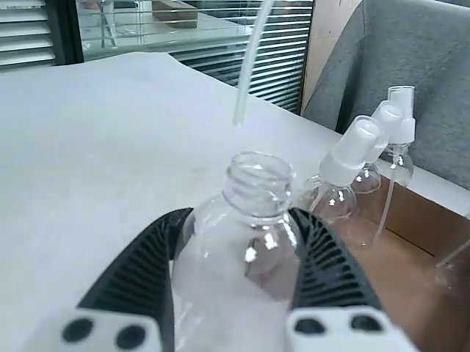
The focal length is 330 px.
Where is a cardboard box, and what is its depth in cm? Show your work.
Pixel: (424, 231)
Edge pixels: (409, 190), (409, 335)
Size in the image = 335 - 190 = 145 px
Actual size: about 12.4 cm
Depth = focal length * actual size / size in the image = 330 * 12.4 / 145 = 28.2 cm
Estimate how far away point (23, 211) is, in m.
0.291
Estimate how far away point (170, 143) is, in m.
0.421
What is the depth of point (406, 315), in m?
0.257
